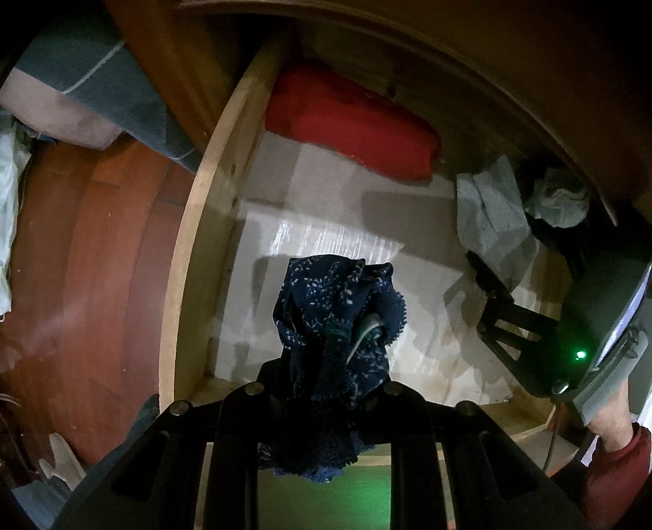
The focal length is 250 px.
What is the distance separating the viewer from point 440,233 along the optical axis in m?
0.202

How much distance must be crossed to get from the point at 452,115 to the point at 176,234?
1.531ft

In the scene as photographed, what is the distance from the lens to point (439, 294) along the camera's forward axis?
20.5 centimetres

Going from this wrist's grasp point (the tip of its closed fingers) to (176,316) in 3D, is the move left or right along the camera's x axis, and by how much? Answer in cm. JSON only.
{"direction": "left", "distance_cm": 7.3}

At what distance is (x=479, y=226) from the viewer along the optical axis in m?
0.186

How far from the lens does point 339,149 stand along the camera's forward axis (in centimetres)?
16.9

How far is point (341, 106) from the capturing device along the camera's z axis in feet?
0.464

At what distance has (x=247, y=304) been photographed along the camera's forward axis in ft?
0.595

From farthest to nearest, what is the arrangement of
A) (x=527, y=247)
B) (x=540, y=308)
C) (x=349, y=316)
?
(x=540, y=308) → (x=527, y=247) → (x=349, y=316)

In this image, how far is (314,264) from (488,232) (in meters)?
0.172

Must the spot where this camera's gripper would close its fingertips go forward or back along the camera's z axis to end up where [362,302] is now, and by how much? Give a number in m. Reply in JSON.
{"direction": "back", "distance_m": 0.037}

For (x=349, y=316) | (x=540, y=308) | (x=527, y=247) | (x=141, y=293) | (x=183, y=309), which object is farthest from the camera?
(x=141, y=293)

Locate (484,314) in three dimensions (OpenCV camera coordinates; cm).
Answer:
(13.8, 3.2, 18.5)

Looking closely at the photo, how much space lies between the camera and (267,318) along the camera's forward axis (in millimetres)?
184

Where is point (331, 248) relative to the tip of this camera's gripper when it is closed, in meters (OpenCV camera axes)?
(0.005, -0.056, 0.058)

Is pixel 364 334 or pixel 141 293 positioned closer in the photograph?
pixel 364 334

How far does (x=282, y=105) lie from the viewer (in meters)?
0.144

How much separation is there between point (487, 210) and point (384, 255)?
0.103 meters

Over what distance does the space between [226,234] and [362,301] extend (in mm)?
114

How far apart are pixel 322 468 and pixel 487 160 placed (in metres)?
0.293

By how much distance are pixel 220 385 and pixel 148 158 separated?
492 mm

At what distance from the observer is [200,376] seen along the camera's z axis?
0.531 ft

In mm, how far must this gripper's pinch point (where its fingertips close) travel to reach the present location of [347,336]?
49

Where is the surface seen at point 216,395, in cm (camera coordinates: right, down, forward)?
(-7.7, 8.4, 15.5)

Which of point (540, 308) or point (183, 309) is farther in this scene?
point (540, 308)

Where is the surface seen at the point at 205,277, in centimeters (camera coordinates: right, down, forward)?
(-7.1, 0.0, 14.0)

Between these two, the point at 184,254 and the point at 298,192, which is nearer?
the point at 184,254
